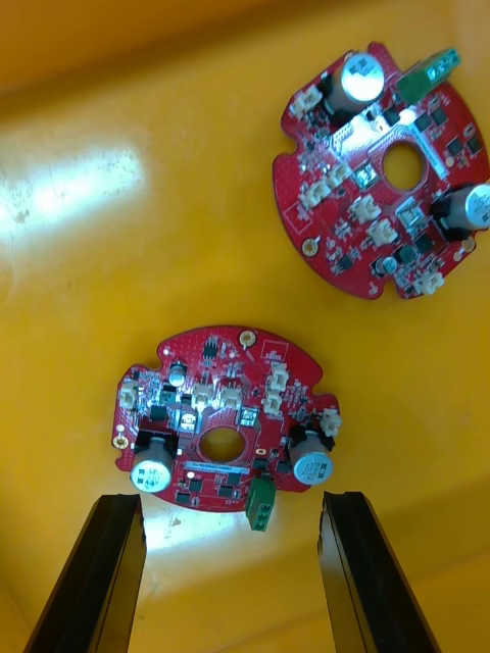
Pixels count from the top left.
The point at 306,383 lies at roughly 16 centimetres from the camera.
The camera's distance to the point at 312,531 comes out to 19 centimetres.
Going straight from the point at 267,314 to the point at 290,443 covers 5 centimetres.
